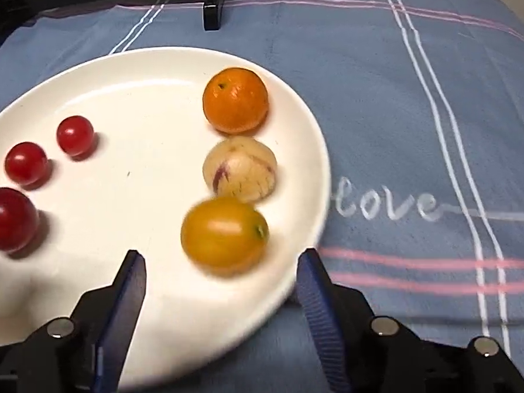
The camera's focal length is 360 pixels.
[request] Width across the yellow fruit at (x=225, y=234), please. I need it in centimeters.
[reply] ~4.0 cm
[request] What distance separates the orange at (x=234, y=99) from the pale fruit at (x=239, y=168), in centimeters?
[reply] ~5.5 cm
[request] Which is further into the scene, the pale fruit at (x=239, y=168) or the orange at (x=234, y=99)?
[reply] the orange
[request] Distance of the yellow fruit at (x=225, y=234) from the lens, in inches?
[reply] ~6.2 in
